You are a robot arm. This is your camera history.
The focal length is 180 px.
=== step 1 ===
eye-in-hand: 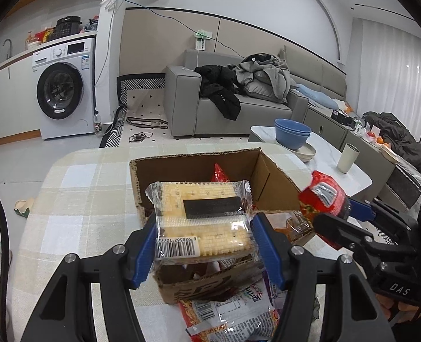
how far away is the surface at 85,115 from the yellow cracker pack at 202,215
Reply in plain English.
The 3D distance between the yellow cracker pack at 202,215 and the surface at 85,115 comes to 213.0 centimeters.
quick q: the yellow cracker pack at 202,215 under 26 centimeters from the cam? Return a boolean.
true
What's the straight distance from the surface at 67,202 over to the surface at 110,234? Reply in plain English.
As the crow flies, the surface at 67,202 to the surface at 110,234 is 15.2 centimeters.
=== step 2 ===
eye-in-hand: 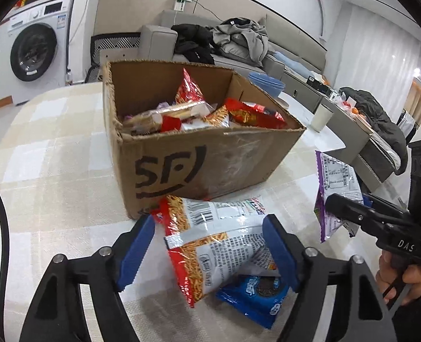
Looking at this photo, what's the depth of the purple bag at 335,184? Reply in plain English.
The estimated depth of the purple bag at 335,184 from the camera is 17.3 centimeters.
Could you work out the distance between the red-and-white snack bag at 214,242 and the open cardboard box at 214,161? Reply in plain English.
A string stretched from the red-and-white snack bag at 214,242 to the open cardboard box at 214,161 would measure 8.4 centimeters.
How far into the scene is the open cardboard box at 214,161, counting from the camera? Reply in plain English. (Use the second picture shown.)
The open cardboard box at 214,161 has a depth from the camera of 18.1 centimeters.
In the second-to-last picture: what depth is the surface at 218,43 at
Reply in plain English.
Along the camera's viewing axis, the surface at 218,43 is 226.6 centimeters out.
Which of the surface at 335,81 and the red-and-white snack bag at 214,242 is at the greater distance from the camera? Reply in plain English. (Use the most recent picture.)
Between the surface at 335,81 and the red-and-white snack bag at 214,242, the more distant from the lens is the surface at 335,81.
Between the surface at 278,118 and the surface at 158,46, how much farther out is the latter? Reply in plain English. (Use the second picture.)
The surface at 158,46 is farther from the camera than the surface at 278,118 by 102.7 centimeters.
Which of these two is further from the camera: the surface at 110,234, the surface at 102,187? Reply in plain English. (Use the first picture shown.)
For the surface at 110,234 versus the surface at 102,187, the deeper object is the surface at 102,187.
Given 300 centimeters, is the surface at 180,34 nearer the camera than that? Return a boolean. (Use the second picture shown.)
true
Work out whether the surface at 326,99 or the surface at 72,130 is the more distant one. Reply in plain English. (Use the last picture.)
Between the surface at 326,99 and the surface at 72,130, the object deeper in the scene is the surface at 326,99.
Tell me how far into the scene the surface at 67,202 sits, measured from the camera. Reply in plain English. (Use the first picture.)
Seen from the camera, the surface at 67,202 lies at a depth of 31.2 centimeters.
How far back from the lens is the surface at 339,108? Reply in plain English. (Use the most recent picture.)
The z-distance from the camera to the surface at 339,108 is 125.1 centimeters.
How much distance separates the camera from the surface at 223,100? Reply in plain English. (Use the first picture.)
Measured from the camera, the surface at 223,100 is 174.2 centimeters away.
